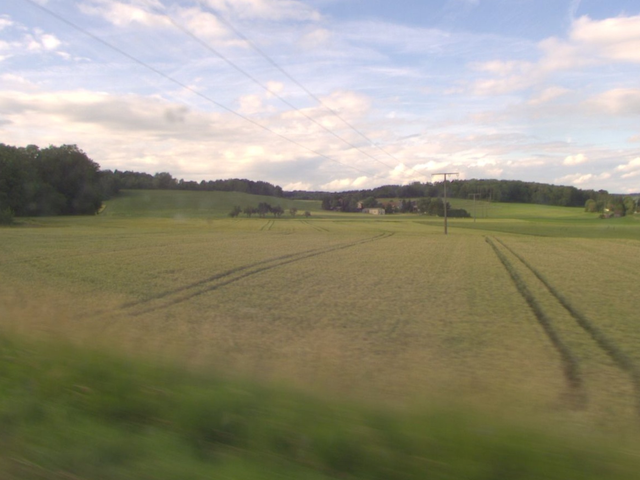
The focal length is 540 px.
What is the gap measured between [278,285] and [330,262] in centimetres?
1438

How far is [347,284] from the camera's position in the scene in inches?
1403

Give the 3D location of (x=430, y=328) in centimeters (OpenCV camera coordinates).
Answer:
(481, 369, 2380)

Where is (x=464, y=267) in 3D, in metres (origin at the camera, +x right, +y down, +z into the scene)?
(11.88, 2.17, 44.95)

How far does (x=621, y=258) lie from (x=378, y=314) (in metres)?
42.9

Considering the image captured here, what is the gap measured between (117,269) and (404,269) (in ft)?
74.4

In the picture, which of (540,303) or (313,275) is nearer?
(540,303)

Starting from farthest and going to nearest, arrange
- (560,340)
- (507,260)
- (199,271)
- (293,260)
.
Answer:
(507,260) > (293,260) > (199,271) > (560,340)

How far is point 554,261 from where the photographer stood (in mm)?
54910

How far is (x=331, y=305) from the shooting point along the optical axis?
29304 millimetres

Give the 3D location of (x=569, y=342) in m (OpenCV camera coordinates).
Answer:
(9.82, 3.87, 21.68)

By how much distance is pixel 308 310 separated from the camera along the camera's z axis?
27.8 metres

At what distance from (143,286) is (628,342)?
2687 cm

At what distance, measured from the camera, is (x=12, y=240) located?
6524 cm

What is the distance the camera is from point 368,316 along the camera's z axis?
87.4 ft

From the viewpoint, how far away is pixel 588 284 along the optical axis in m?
36.9

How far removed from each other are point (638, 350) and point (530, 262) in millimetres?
31686

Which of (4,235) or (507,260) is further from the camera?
(4,235)

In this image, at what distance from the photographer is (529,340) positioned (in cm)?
2161

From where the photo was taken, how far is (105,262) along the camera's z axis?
45.7m

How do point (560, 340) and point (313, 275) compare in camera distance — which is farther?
point (313, 275)

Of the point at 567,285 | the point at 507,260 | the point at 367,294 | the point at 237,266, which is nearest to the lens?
the point at 367,294

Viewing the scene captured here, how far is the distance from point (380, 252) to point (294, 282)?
25.2m
